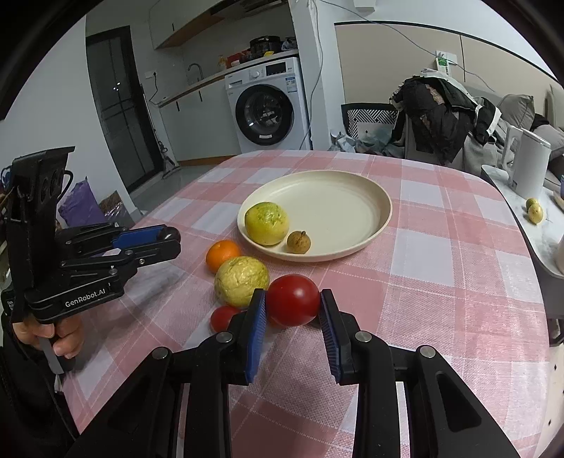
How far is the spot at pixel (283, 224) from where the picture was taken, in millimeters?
The depth is 220 millimeters.

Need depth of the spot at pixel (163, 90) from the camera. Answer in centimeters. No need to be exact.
Its depth is about 164 centimeters.

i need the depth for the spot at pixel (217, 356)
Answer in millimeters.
It's roughly 67 millimeters from the lens.

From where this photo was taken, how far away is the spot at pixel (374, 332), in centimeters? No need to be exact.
Roughly 15 centimeters from the viewpoint.

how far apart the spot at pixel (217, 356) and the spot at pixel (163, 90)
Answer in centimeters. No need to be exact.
Close to 274 centimeters.

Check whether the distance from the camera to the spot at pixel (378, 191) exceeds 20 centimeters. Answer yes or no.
Yes

